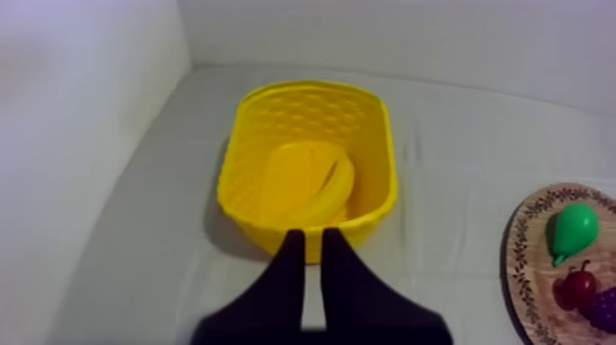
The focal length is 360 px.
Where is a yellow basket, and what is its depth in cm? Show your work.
Pixel: (240, 156)
Edges: (226, 147), (396, 191)
Apparent size = sqrt((396 - 226)**2 + (191 - 147)**2) = 176 px
True size ~ 19.8 cm
Distance from the camera = focal length * true size / apparent size = 360 * 19.8 / 176 = 40.5 cm
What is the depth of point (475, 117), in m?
0.583
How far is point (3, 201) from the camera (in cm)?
30.7
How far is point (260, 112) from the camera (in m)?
0.476
